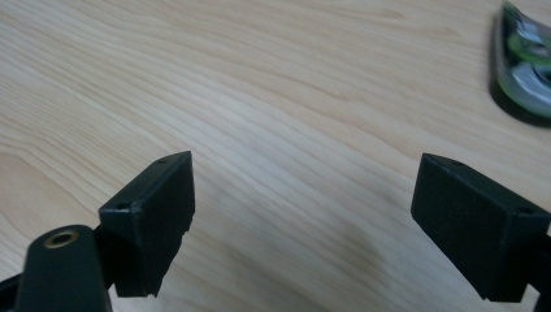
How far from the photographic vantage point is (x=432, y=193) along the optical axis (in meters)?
0.09

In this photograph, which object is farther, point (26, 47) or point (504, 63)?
point (26, 47)

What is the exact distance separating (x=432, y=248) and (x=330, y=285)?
0.149 ft

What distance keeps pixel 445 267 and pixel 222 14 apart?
0.658ft

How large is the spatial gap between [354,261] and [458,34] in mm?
173

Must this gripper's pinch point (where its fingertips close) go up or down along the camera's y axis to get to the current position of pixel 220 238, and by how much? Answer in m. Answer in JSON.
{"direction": "down", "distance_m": 0.028}

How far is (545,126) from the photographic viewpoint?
149mm

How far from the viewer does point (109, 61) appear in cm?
17.6

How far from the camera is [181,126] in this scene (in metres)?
0.15

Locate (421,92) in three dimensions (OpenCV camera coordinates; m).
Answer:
(0.084, -0.036, 0.162)

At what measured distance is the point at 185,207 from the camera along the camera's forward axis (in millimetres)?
88

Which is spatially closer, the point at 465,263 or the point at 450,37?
the point at 465,263

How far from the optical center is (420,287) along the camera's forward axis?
10.9 centimetres

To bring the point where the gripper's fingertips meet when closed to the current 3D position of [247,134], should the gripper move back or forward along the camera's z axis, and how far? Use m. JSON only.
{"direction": "forward", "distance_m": 0.034}

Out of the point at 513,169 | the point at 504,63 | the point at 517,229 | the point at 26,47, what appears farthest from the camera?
the point at 26,47

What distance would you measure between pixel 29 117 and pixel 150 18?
10.1 cm

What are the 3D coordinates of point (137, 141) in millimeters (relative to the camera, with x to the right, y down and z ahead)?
(-71, -8, 144)

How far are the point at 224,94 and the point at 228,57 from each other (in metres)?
0.03

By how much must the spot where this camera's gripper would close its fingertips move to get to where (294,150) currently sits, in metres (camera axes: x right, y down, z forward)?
(0.001, -0.009, 0.029)

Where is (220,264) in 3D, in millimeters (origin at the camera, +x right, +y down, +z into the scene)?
(-22, 44, 113)

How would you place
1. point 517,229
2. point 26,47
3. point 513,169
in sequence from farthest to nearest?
1. point 26,47
2. point 513,169
3. point 517,229

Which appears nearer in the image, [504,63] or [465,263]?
[465,263]

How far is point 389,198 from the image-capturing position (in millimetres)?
128

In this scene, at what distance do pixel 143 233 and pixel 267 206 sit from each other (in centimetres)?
6.8

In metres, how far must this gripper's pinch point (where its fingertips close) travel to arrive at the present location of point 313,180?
0.02

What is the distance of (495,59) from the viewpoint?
0.17 m

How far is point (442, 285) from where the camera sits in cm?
10.9
